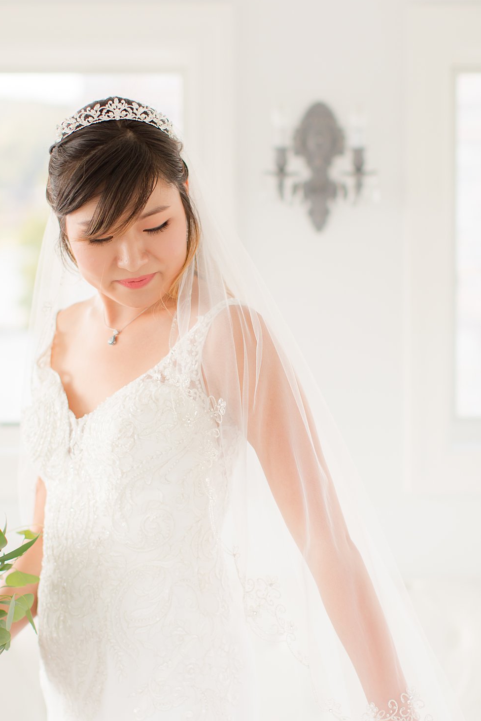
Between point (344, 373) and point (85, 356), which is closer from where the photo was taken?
point (85, 356)

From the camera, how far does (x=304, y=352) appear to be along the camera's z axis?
114 inches

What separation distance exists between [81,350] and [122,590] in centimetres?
48

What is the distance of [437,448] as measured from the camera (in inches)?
114

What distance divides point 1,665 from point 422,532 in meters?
1.50

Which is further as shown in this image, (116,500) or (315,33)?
(315,33)

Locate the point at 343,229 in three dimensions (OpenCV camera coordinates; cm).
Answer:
(36, -45, 287)

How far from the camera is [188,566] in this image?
136 cm

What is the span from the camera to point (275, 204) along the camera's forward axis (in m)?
2.85

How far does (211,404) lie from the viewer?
1385 millimetres

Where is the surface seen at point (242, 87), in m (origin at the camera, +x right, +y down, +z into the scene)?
(0.01, -0.93, 2.83)

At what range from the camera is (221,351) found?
137 centimetres

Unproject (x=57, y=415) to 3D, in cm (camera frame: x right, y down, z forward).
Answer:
(-34, 10, 151)

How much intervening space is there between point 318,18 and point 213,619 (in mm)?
2168

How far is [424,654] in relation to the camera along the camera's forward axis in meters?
1.48

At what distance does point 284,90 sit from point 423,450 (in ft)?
4.36

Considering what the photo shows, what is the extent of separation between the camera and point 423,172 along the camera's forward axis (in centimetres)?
284

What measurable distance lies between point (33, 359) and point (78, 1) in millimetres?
1662

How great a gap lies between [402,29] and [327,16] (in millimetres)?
257

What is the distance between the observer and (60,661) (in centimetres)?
143

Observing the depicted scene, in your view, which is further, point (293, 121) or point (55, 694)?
point (293, 121)
